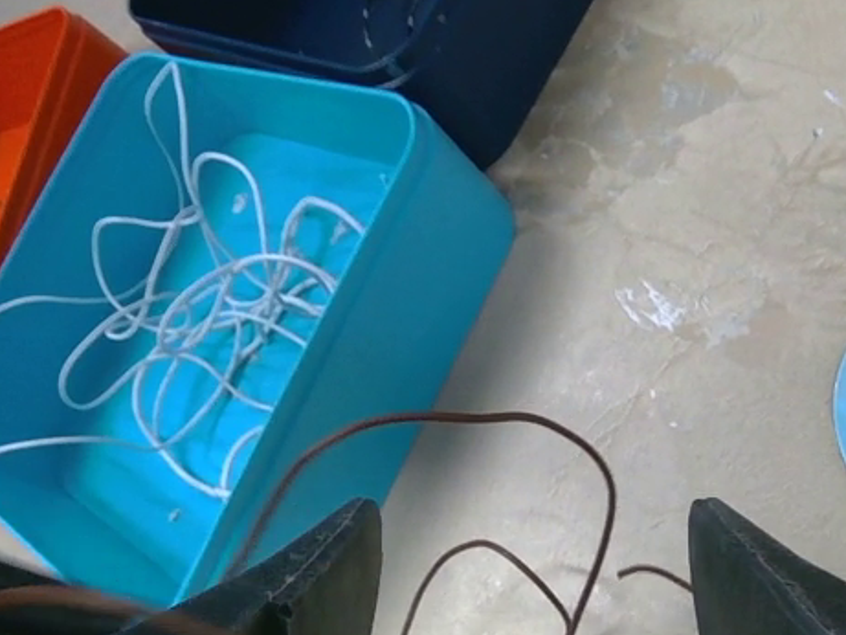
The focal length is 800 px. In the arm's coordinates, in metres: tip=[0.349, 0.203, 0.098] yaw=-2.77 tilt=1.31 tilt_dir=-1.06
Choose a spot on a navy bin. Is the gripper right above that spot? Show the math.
Navy bin: at (459, 43)
Where the gripper would land: (676, 591)
Offset right in the image: about -0.045 m
Offset up in the image: about 0.172 m
Image right, in the arm's axes = (cos(yaw), sin(yaw)) = (cos(-2.77), sin(-2.77)) = (-0.932, -0.363)
Image up, in the arm's axes = (-sin(yaw), cos(yaw)) = (0.363, -0.932)
Move = offset right * image right + offset up * image up = -0.045 * (-0.932, -0.363) + 0.172 * (0.363, -0.932) = (0.104, -0.144) m
New position = tip + move = (0.349, 0.203) + (0.104, -0.144) = (0.453, 0.059) m
Length of the move = sqrt(0.104^2 + (-0.144)^2) = 0.178 m
Lined up (within 0.02 m)? 0.178 >= 0.02, so no
